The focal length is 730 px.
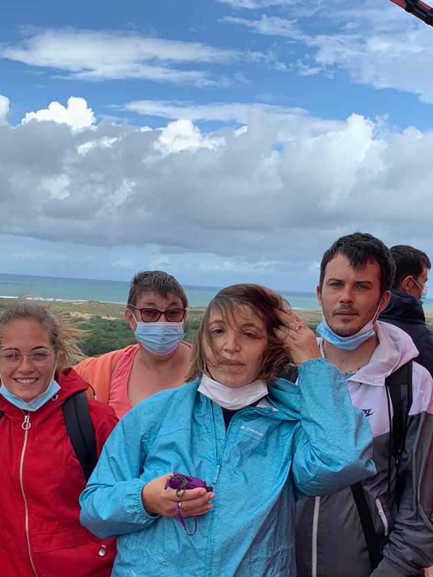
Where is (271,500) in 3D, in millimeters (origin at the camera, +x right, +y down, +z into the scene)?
(166, 644, 2153)

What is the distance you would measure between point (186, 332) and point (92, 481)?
1.27 meters

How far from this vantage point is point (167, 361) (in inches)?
134

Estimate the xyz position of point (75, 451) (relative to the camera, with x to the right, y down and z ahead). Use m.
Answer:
(-0.51, 0.59, 2.60)

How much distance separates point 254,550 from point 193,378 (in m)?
0.60

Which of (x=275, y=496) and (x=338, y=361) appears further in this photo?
(x=338, y=361)

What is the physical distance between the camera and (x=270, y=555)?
215 centimetres

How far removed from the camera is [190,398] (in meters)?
2.34

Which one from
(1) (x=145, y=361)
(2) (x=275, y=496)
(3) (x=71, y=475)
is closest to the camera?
(2) (x=275, y=496)

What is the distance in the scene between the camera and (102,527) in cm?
222

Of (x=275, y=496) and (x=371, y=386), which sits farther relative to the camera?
(x=371, y=386)

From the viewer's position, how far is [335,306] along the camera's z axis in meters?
2.65

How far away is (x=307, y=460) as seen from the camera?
2.19 meters

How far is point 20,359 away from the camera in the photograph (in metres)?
2.65

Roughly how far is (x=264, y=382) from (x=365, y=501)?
1.97ft

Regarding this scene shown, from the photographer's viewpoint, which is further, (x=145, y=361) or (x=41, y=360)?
(x=145, y=361)

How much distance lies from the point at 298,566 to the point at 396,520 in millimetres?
386

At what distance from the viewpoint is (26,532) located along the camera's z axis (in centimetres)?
256

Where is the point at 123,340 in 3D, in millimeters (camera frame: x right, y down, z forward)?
(-505, 287, 3978)

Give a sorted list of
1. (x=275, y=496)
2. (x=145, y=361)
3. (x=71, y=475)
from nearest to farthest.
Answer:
(x=275, y=496), (x=71, y=475), (x=145, y=361)

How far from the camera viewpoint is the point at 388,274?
2.74 m

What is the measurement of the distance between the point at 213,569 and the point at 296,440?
18.9 inches

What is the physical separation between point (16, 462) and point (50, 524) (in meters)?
0.26
